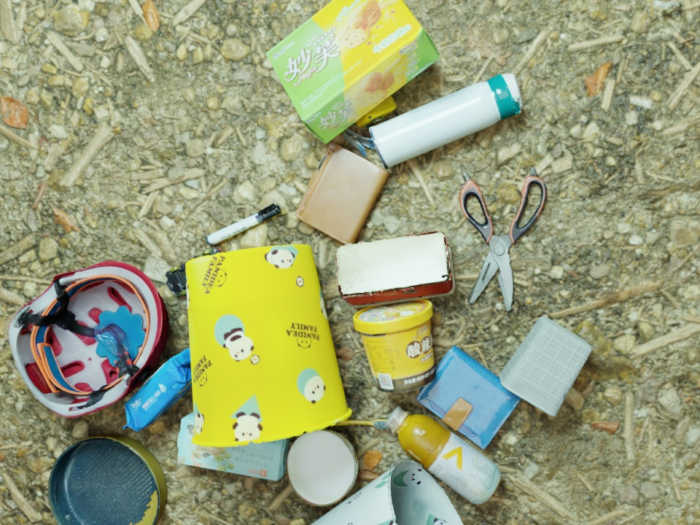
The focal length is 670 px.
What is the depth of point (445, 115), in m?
0.95
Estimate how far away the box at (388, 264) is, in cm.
98.9
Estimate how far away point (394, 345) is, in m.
0.94
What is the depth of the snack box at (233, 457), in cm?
107.4
